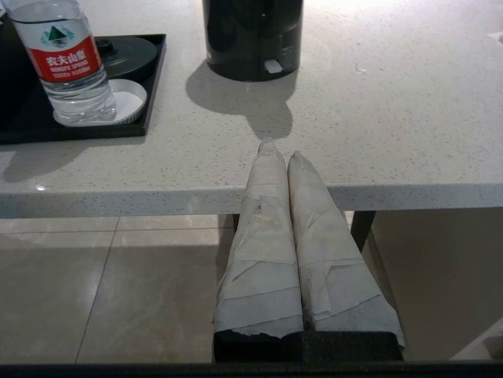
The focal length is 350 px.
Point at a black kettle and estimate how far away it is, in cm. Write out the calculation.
Location: (252, 33)
Endpoints: (205, 38), (301, 38)
Size in pixels = 301 - 205 = 96 px
Actual size ~ 12.2 cm
Distance = focal length * actual size / size in pixels = 350 * 12.2 / 96 = 44.5 cm
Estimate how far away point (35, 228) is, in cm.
131.0
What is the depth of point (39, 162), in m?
0.345
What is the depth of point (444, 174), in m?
0.355
